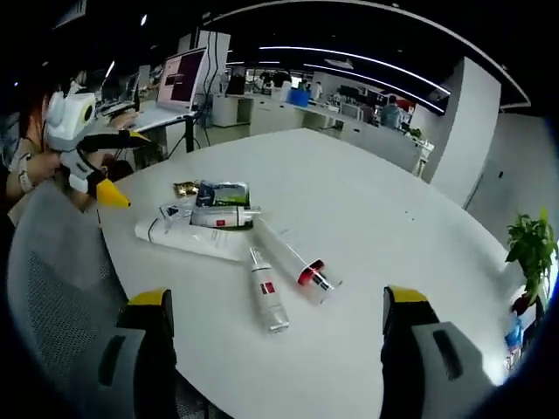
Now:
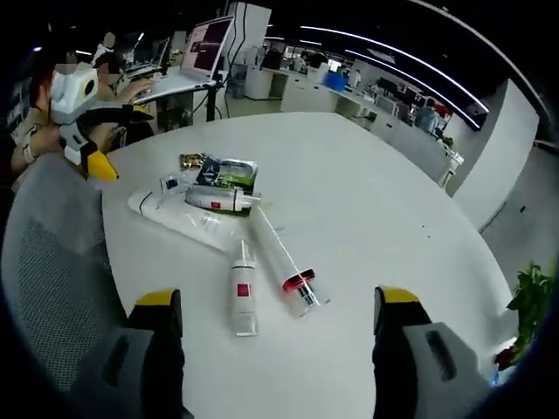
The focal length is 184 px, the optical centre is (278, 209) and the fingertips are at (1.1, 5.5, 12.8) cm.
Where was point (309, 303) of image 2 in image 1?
[325, 289]
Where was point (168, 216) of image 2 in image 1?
[177, 239]
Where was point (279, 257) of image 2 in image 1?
[288, 256]
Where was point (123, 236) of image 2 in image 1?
[133, 264]
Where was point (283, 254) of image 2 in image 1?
[291, 253]
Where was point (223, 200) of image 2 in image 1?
[227, 217]
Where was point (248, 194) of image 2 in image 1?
[247, 209]
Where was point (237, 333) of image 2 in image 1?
[269, 326]
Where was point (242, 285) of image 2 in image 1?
[265, 283]
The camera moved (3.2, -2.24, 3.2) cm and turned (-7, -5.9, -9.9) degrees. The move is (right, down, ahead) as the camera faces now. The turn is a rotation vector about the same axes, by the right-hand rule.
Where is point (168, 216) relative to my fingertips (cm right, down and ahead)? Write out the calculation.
Match in image 1: (177, 239)
Lens distortion: too large to triangulate
Estimated depth ≈ 23.3 cm
Right of the camera ≈ -15.9 cm
Down from the camera ≈ 1.1 cm
Offset = (right, down, depth) − fingertips = (-15.9, 1.1, 23.3) − (1.1, 5.5, 12.8) = (-17.0, -4.4, 10.5) cm
If I closed now, would that point be between the fingertips? no
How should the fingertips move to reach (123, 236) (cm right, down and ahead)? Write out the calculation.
Match in image 1: (133, 264)
Lens distortion: too large to triangulate
Estimated depth ≈ 21.1 cm
Right of the camera ≈ -24.2 cm
Down from the camera ≈ 4.3 cm
Offset = (right, down, depth) − fingertips = (-24.2, 4.3, 21.1) − (1.1, 5.5, 12.8) = (-25.3, -1.2, 8.3) cm
If I closed now, would that point be between the fingertips? no
